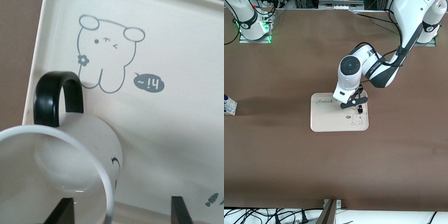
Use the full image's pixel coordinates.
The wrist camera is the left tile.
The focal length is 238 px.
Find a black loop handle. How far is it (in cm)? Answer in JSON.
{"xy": [57, 91], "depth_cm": 15.2}
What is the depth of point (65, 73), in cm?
16.6
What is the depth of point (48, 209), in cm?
20.1
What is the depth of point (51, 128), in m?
0.140
